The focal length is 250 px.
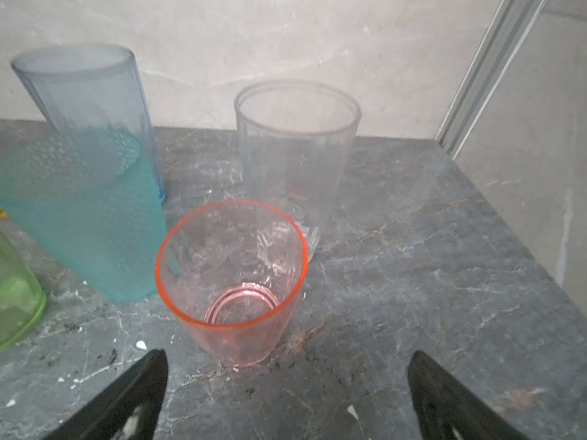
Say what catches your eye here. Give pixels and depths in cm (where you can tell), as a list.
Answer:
- worktop (408, 267): 25.7 cm
- pink glass (231, 281)

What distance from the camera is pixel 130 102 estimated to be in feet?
0.686

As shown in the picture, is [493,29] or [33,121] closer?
[493,29]

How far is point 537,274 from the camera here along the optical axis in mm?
264

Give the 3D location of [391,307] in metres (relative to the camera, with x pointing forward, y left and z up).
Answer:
(0.225, -0.088, -0.074)

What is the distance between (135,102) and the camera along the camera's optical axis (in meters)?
0.215

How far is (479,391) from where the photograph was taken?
18.5 centimetres

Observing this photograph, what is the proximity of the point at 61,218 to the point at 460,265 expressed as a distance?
0.333m

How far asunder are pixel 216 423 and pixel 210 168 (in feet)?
0.909

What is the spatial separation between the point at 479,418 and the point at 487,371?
174 millimetres

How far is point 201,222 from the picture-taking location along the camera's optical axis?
161 millimetres

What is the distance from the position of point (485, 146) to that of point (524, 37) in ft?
0.458

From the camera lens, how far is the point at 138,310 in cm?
20.5

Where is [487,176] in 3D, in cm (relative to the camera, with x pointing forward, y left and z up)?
(41.1, -31.7, 6.7)

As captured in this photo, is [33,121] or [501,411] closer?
[501,411]

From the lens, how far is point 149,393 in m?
0.077

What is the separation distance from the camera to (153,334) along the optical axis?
193mm

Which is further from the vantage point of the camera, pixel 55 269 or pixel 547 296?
pixel 547 296
